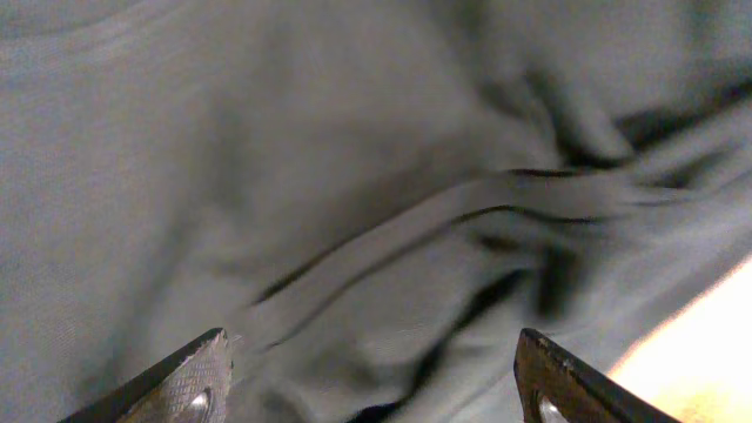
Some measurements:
[request] What planar nudge makes the fingers point straight at the fabric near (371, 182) (inches)?
[reply] 0.1 to the left, then 0.6 up
[request] In the direction the gripper is pointing, how far off is the fabric (inches)? Just the number.
[reply] 3.0
